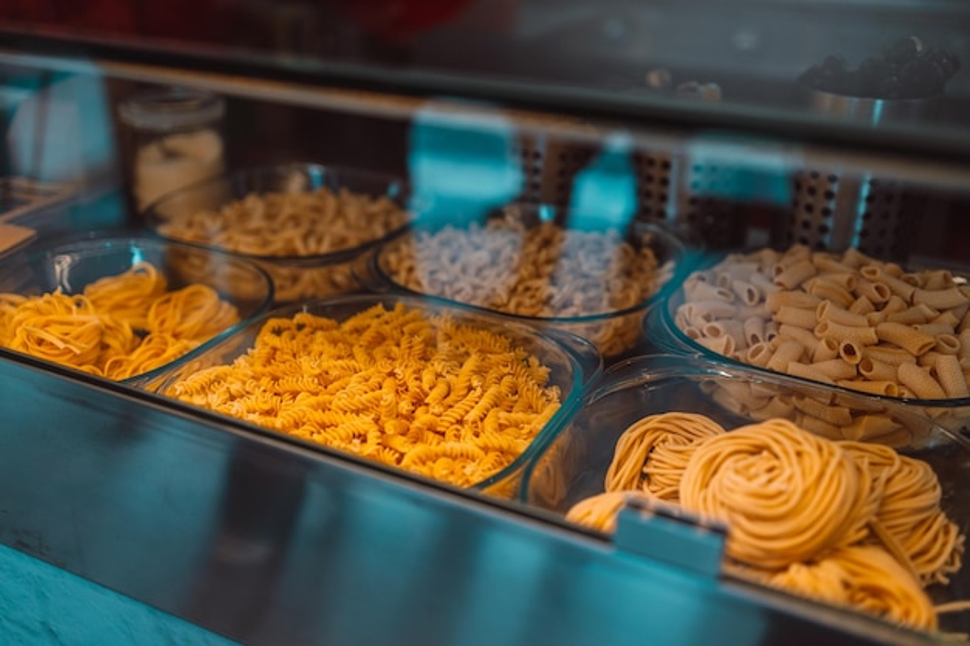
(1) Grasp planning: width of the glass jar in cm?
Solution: 9.7
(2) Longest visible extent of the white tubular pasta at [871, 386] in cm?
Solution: 3.8
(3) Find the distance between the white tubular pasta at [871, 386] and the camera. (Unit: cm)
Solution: 84.3
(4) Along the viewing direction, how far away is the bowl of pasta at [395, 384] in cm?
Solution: 85.8
